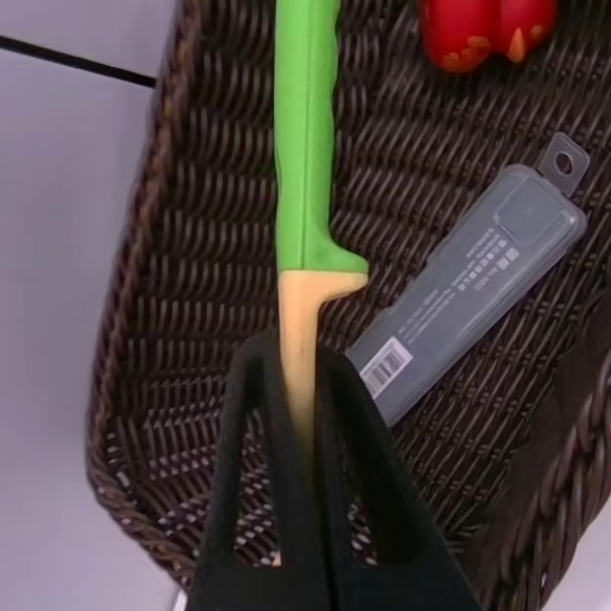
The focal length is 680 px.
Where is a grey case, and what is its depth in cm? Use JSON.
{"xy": [470, 277], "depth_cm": 25.9}
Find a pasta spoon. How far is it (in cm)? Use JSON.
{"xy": [303, 157], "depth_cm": 10.8}
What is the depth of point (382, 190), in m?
0.304
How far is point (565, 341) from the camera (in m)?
0.259
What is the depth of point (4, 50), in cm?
21.8
